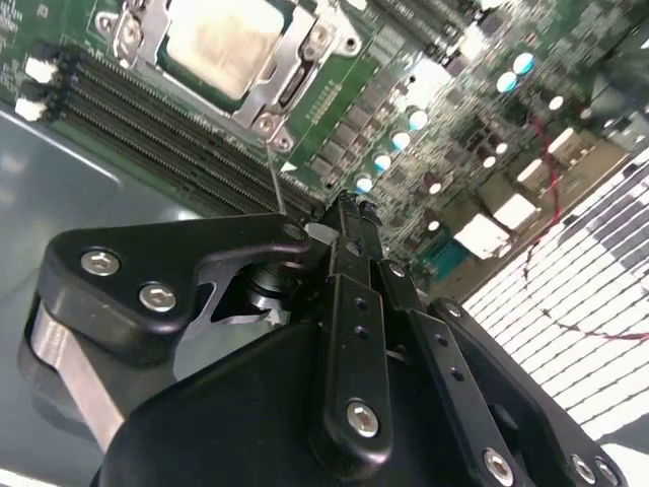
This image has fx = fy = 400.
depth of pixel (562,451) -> 8 cm
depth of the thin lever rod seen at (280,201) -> 21 cm
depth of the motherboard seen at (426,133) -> 20 cm
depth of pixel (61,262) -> 7 cm
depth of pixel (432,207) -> 22 cm
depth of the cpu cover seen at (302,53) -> 18 cm
